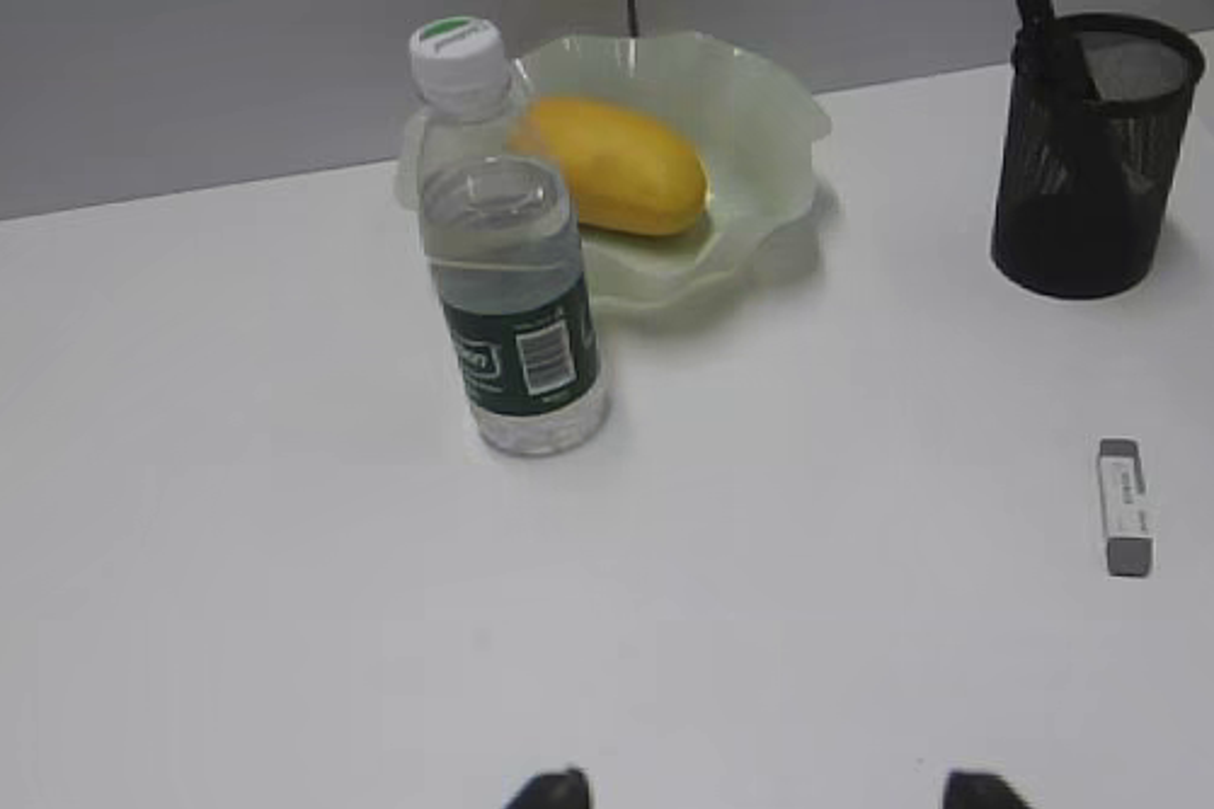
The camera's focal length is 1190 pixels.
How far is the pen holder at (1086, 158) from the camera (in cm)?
52.0
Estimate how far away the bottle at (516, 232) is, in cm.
43.1
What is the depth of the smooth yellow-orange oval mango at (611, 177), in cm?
60.0
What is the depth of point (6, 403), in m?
0.55
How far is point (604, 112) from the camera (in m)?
0.60
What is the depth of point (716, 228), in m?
0.62
